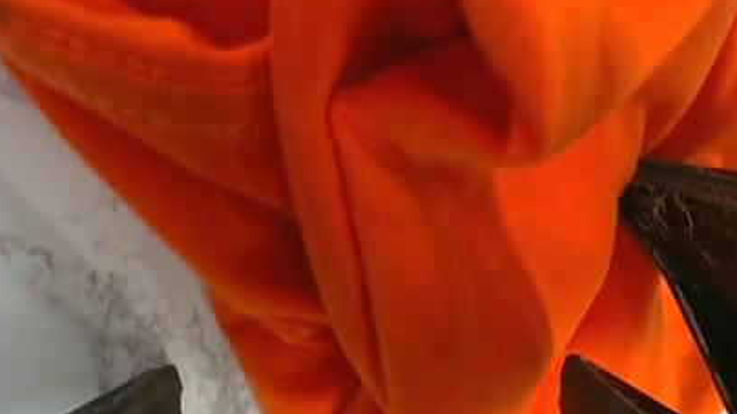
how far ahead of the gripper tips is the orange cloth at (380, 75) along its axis 0.6 cm along the approach axis.
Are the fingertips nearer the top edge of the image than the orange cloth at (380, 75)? No.
